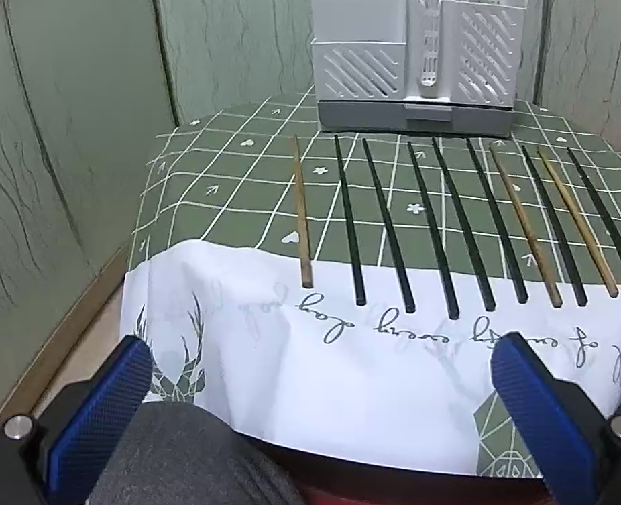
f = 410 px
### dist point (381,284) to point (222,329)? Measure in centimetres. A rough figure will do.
12

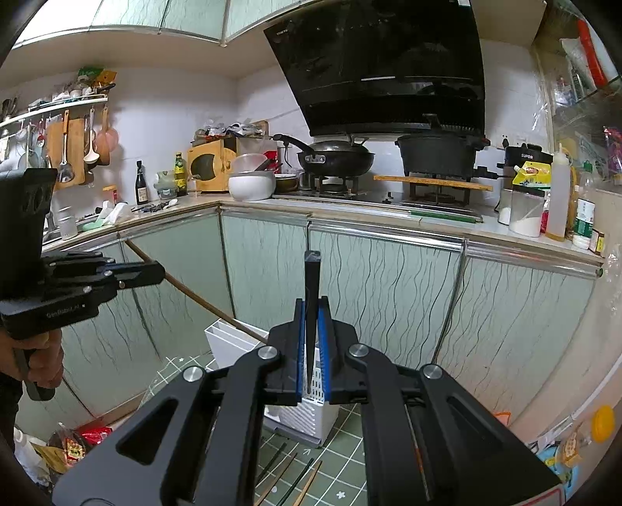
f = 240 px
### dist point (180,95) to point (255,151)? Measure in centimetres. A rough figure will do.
69

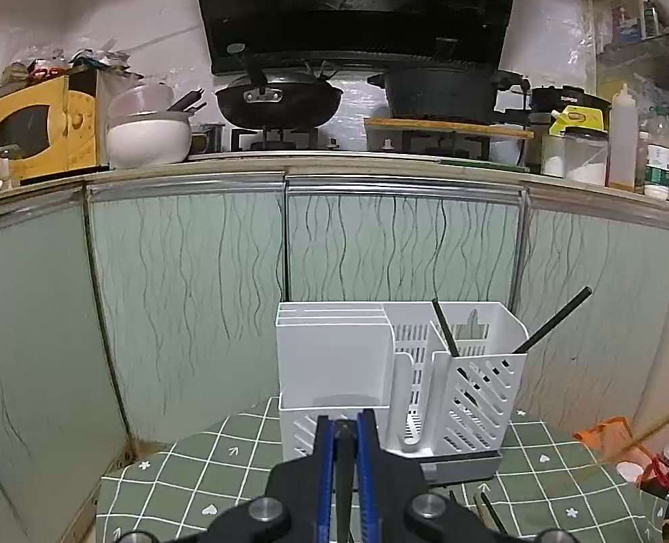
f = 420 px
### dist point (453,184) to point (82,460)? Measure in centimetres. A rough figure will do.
98

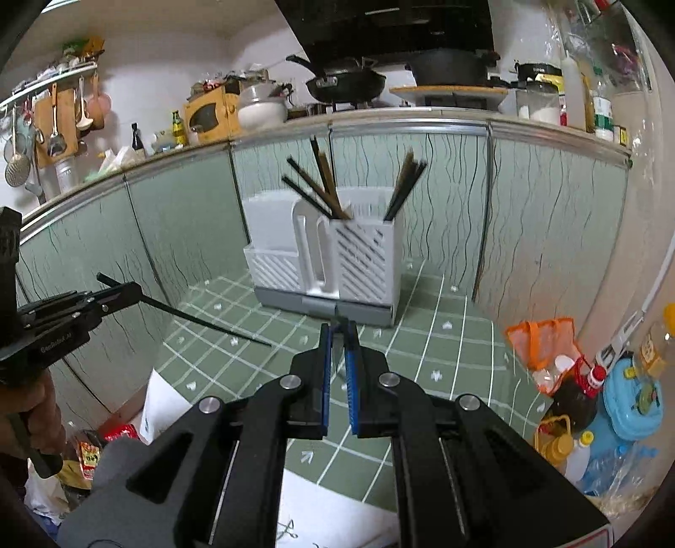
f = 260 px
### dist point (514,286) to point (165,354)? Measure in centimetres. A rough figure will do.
85

